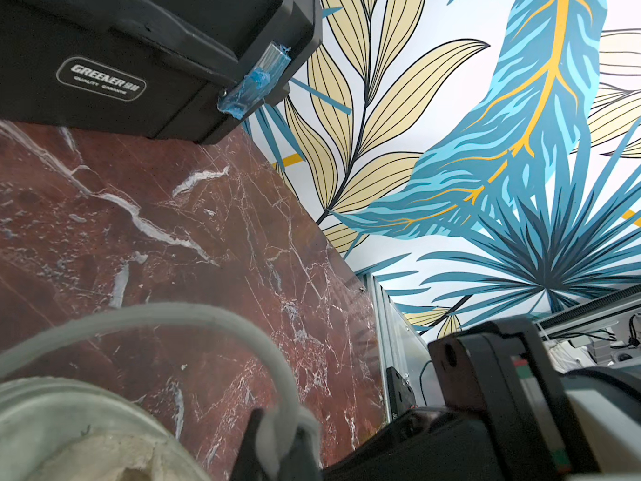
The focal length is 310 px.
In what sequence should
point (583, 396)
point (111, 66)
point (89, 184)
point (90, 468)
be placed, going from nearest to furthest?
1. point (90, 468)
2. point (583, 396)
3. point (111, 66)
4. point (89, 184)

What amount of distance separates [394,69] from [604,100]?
0.298 metres

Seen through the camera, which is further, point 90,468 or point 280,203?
point 280,203

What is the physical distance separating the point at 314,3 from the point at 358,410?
402 millimetres

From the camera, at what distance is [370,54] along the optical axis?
0.496m

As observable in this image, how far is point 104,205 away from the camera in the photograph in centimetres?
20.4

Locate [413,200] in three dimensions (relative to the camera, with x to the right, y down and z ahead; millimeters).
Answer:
(164, -69, 612)

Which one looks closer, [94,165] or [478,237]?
[94,165]

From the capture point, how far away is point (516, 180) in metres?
0.589

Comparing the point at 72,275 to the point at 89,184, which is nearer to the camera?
the point at 72,275

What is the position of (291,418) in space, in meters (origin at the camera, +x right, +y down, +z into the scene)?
(-0.009, 0.045, 0.084)

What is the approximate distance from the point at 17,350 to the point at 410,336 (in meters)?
0.673

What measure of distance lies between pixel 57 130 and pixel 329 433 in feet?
1.115

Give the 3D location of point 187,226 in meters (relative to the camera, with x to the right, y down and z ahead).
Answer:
(-0.123, -0.012, 0.272)

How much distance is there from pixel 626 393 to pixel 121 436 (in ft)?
0.615

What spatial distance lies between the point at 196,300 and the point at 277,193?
0.893 feet

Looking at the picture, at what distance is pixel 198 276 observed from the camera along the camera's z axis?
0.254m

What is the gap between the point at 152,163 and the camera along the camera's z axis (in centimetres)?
27.0

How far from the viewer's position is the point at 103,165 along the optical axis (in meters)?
0.220

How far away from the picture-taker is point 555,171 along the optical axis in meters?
0.580

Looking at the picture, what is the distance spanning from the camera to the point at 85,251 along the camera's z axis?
0.583 ft

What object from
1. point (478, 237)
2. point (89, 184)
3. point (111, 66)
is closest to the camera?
point (111, 66)

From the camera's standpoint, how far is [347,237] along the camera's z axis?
0.661 meters
